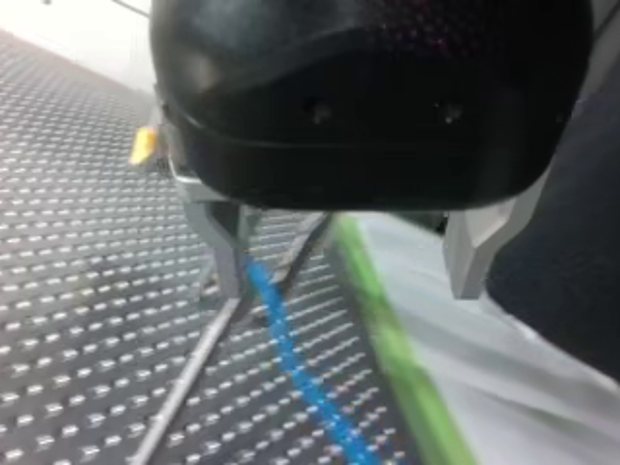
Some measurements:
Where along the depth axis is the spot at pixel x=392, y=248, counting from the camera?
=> 75.6 centimeters.
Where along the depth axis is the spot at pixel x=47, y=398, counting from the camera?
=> 27.4 centimeters.
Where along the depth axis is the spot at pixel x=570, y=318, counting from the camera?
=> 79.6 centimeters.
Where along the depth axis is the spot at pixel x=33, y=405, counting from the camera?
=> 26.7 centimeters.
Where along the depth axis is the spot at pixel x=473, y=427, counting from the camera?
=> 45.2 centimeters.
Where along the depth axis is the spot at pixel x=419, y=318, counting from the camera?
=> 59.8 centimeters.
